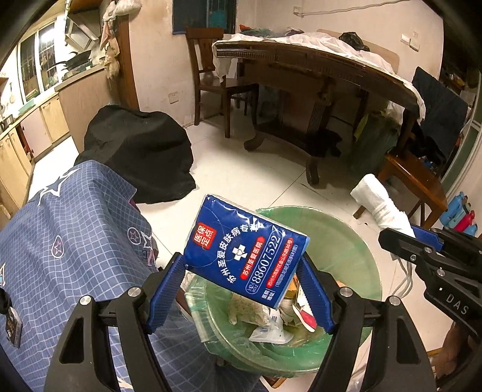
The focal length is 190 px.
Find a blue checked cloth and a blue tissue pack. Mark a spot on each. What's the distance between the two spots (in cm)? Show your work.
Blue checked cloth: pixel (92, 238), depth ~ 19.3 cm
Blue tissue pack: pixel (238, 249), depth ~ 10.6 cm
Difference in the image plane ~ 20.3 cm
Depth difference = 19.3 - 10.6 = 8.7 cm
Total distance = sqrt(difference in the image plane**2 + depth difference**2) = sqrt(20.3**2 + 8.7**2) = 22.1 cm
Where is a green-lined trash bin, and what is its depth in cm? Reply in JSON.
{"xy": [337, 251], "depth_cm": 27.5}
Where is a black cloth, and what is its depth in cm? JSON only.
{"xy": [146, 147], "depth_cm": 93.2}
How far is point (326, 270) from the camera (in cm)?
29.6
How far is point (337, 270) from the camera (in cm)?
27.7
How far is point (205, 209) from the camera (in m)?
0.111
